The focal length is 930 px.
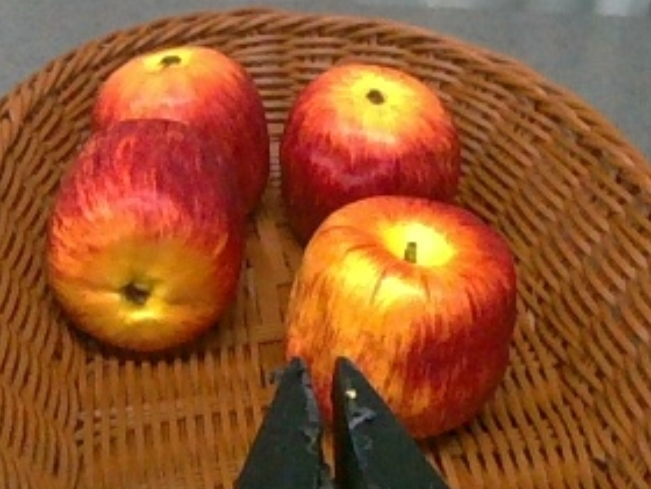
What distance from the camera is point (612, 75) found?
1.890 feet

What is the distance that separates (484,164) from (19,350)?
0.212 meters

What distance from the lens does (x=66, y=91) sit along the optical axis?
1.191 feet

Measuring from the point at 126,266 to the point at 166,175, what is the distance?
0.101ft

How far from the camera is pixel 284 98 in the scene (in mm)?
432

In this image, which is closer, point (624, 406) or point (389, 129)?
point (624, 406)

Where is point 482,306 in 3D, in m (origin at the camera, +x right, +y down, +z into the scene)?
(0.042, 0.016, 0.262)

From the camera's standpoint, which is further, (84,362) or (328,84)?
(328,84)

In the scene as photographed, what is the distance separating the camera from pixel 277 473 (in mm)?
80

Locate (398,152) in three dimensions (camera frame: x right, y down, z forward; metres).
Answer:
(0.025, -0.033, 0.336)

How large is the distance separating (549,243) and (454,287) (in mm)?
114

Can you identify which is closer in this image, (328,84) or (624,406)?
(624,406)

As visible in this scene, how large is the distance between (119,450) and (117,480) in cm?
1.1

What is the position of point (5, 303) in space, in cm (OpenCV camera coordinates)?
(-9.7, 1.8, 27.4)

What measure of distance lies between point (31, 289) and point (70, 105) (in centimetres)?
9.8

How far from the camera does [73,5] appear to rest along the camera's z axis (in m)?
0.605

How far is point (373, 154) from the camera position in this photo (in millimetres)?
335

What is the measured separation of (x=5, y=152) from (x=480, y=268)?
166mm

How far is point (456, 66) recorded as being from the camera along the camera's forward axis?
0.411 metres

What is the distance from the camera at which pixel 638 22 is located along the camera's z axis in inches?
25.79

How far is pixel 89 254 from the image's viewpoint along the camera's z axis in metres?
0.282
